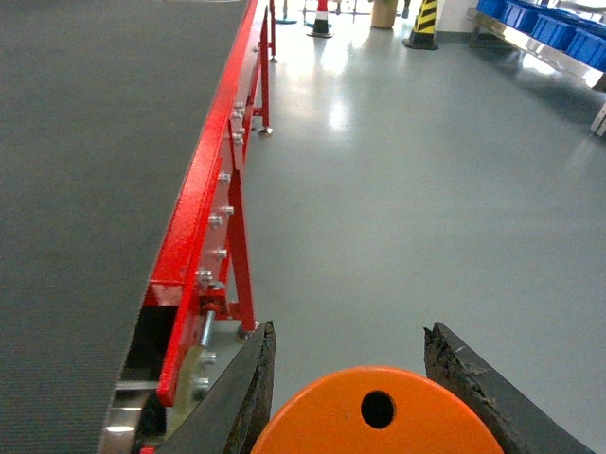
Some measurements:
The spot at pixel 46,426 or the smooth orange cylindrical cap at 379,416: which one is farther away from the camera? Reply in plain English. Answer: When the spot at pixel 46,426 and the smooth orange cylindrical cap at 379,416 are compared by camera distance, the farther is the spot at pixel 46,426.
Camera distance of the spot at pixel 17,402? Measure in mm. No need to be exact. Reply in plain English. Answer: The spot at pixel 17,402 lies at roughly 261 mm from the camera.
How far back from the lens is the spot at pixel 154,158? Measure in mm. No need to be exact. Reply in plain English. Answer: The spot at pixel 154,158 has a depth from the camera of 499 mm.
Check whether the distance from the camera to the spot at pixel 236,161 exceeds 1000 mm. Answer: Nope
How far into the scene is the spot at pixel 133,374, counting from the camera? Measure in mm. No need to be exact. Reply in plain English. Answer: The spot at pixel 133,374 sits 298 mm from the camera.
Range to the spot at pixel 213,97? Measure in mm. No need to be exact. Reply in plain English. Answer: From the look of it, the spot at pixel 213,97 is 658 mm from the camera.
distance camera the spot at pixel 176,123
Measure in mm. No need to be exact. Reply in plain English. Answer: The camera is separated from the spot at pixel 176,123 by 580 mm.
